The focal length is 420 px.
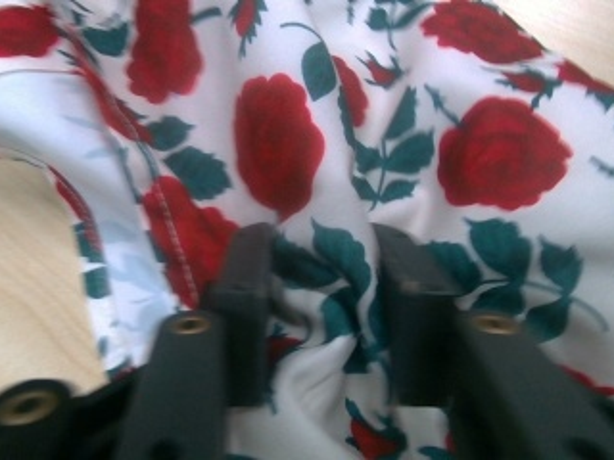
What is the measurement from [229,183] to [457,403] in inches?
2.85

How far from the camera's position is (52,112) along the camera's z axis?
0.309 feet

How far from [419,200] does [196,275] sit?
0.185 ft

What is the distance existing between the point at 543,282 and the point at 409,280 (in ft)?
0.12

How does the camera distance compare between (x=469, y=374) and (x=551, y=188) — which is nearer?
(x=469, y=374)

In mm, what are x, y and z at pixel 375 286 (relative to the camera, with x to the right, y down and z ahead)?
(13, 11, 85)

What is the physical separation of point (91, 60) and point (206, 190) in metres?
0.06

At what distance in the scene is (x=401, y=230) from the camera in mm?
96

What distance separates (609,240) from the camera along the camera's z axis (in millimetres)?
89

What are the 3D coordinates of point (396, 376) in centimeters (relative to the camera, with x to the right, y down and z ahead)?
(1.6, 2.7, 7.8)

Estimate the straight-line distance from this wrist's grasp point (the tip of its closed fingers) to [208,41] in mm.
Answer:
75

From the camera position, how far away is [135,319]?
8.9 cm

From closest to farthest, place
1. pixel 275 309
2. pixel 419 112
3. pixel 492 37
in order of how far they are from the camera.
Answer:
pixel 275 309 < pixel 419 112 < pixel 492 37

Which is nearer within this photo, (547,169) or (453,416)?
(453,416)

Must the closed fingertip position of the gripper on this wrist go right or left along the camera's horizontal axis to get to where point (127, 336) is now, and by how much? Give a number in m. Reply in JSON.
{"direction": "left", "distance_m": 0.040}

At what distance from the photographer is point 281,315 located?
0.09 metres

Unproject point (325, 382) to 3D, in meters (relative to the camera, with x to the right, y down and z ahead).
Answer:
(0.003, 0.030, 0.083)

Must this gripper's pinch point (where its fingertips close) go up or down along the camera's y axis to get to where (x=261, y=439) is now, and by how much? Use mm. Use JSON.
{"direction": "down", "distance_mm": 33}

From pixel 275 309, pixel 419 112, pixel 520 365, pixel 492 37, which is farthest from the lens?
pixel 492 37

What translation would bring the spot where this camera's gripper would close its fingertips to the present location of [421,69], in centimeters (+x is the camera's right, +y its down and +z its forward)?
(3.1, -5.2, 0.8)

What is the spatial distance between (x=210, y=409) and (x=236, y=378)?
0.074 feet

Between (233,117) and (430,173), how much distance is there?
2.17 inches

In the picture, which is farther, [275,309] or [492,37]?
[492,37]

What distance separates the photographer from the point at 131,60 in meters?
0.13

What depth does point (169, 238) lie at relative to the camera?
0.10m

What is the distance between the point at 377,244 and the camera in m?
0.09

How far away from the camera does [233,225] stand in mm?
102
